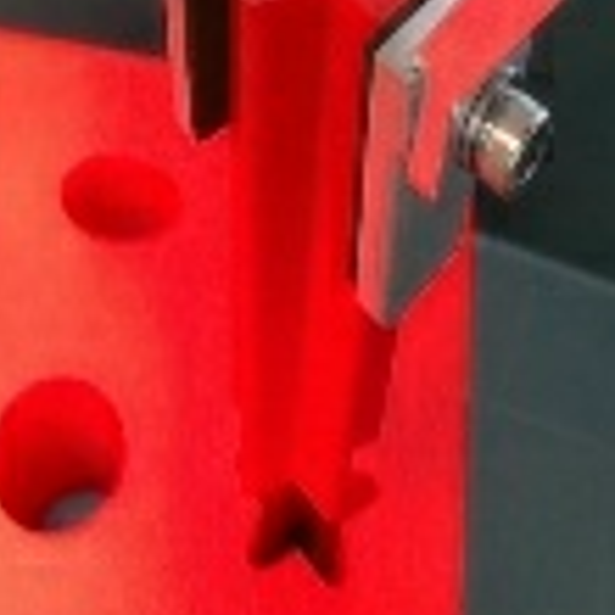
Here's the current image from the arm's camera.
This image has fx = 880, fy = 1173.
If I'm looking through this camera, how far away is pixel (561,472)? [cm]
29.9 centimetres.

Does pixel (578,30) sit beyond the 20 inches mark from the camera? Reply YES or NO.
NO.

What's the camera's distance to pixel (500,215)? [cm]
33.6 centimetres.

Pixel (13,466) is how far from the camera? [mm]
242 millimetres.

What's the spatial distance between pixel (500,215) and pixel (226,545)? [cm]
16.4 centimetres.

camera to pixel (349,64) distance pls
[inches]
4.9 inches.

